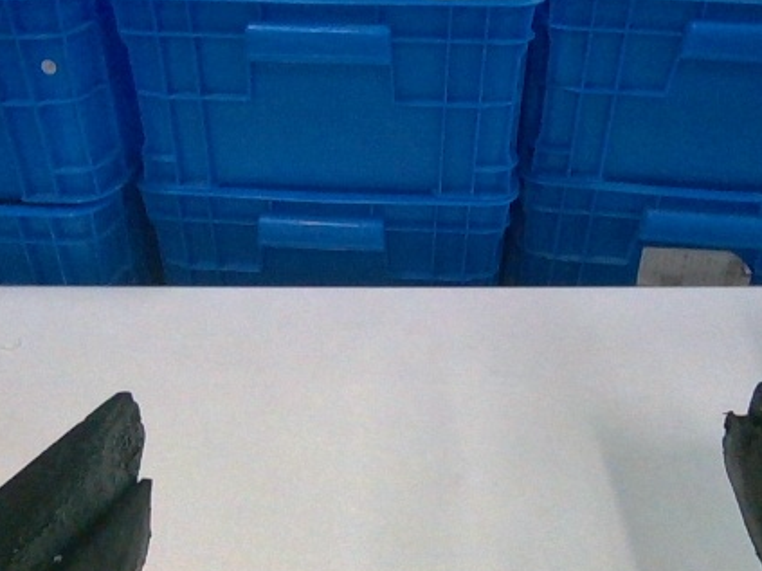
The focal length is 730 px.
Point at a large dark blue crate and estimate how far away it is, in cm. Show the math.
Pixel: (384, 89)
Opposite edges: (131, 52), (523, 60)
Size in the image = sqrt((523 - 131)^2 + (60 - 52)^2) = 392 px
Actual size ≈ 29.1 cm
Distance from the camera = focal length * actual size / size in the image = 730 * 29.1 / 392 = 54.2 cm
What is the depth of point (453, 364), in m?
0.495
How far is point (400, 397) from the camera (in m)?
0.469
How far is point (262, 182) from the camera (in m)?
0.596
